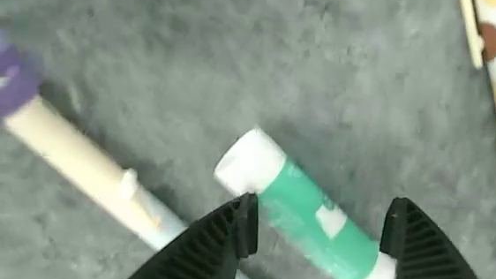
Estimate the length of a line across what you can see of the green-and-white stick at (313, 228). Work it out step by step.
Real span: about 2.0 cm
Edge pixels: (296, 248), (335, 204)
Span in the image = sqrt((335 - 296)^2 + (248 - 204)^2) = 59 px
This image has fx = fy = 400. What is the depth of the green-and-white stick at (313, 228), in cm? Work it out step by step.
Distance from the camera = focal length * real span / span in the image = 400 * 2.0 / 59 = 13.6 cm
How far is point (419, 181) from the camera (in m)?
0.14
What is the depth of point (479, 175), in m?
0.14
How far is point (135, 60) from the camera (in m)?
0.12
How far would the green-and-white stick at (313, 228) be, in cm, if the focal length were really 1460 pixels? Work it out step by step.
Distance from the camera = focal length * real span / span in the image = 1460 * 2.0 / 59 = 49.5 cm
